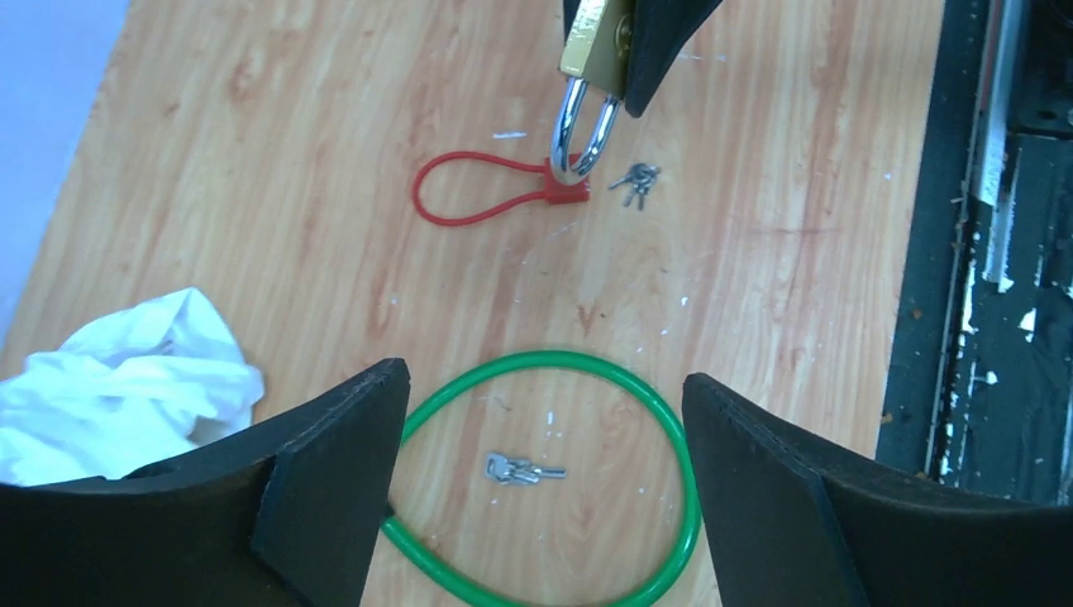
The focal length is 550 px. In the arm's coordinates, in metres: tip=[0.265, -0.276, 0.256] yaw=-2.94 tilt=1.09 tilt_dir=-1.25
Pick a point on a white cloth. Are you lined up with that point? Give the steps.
White cloth: at (147, 388)
Going straight down, the gripper lands at: (617, 406)
Offset right in the image ≈ -0.305 m
Offset up in the image ≈ 0.002 m
Image right, in the arm's axes = (cos(yaw), sin(yaw)) = (cos(-2.94), sin(-2.94)) = (-0.980, -0.200)
Image up, in the arm's axes = (-sin(yaw), cos(yaw)) = (0.200, -0.980)
Move = offset right × image right + offset up × image up = -0.305 × (-0.980, -0.200) + 0.002 × (0.200, -0.980) = (0.299, 0.059) m
Target = tip + move = (0.265, -0.276) + (0.299, 0.059) = (0.564, -0.217) m
Distance to move = √(0.299² + 0.059²) = 0.305 m
Lined up (within 0.02 m)? 0.305 ≥ 0.02, so no
